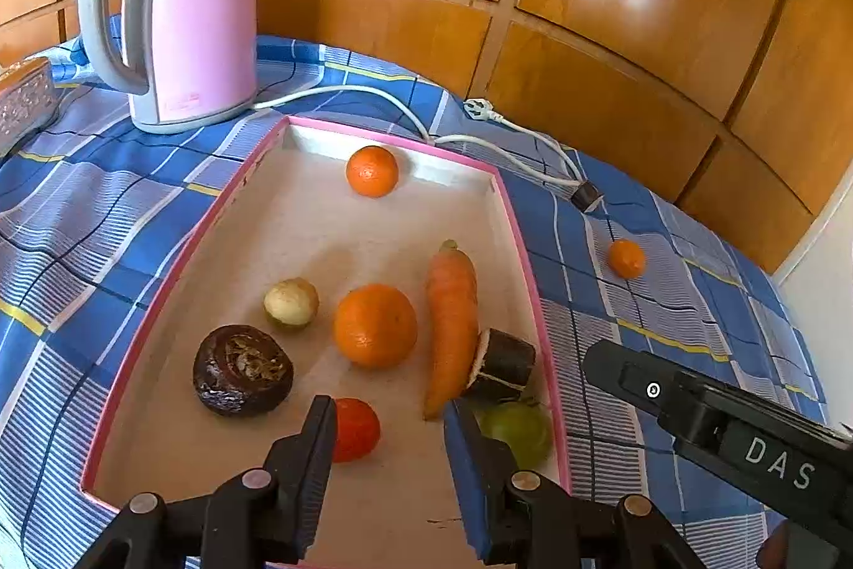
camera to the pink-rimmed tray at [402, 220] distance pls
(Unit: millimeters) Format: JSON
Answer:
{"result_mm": 267}
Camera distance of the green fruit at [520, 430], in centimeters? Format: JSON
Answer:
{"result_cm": 15.1}
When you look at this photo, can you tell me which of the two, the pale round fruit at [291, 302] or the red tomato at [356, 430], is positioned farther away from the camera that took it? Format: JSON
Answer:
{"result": "pale round fruit"}
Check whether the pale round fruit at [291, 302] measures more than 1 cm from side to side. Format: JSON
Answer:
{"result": true}
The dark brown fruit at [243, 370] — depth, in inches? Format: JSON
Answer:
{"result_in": 5.7}
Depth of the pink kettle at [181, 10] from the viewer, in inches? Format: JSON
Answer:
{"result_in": 8.3}
